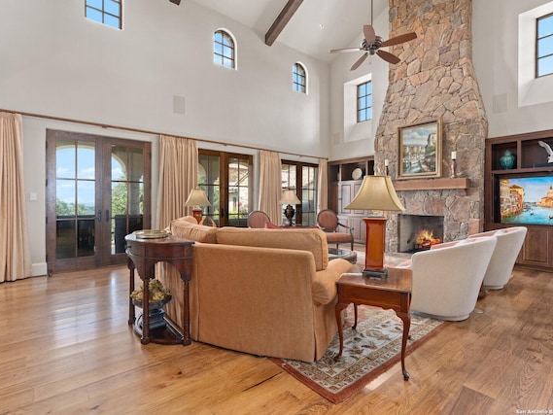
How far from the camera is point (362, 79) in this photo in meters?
8.41

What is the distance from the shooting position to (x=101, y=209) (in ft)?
18.1

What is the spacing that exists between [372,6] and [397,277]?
762 cm

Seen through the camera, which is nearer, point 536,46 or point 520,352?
point 520,352

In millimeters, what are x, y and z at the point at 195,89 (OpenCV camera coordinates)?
(-1708, -2505, 6553)

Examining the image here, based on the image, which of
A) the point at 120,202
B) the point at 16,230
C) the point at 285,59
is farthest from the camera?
the point at 285,59

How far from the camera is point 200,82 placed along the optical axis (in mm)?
6620

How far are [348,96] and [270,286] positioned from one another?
7861 mm

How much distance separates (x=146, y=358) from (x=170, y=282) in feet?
2.67

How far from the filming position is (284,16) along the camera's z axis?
6959mm

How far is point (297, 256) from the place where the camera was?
6.91 feet

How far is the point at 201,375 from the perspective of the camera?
2.13 metres

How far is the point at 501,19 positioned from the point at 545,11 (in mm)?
652

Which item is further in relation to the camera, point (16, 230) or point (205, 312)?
point (16, 230)

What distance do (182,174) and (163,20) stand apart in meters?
3.04

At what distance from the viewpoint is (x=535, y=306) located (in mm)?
3418

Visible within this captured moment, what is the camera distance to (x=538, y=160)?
5463 millimetres

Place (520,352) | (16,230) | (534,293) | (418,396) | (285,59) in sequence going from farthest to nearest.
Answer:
(285,59) → (16,230) → (534,293) → (520,352) → (418,396)

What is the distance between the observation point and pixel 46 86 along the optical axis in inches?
196

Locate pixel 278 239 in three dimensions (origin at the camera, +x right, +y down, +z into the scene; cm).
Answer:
(2, 24, 228)

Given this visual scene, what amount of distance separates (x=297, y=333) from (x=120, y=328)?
5.90 feet

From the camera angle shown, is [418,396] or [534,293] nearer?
[418,396]

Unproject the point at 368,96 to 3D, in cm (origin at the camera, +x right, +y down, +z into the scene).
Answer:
(262, -314, 850)
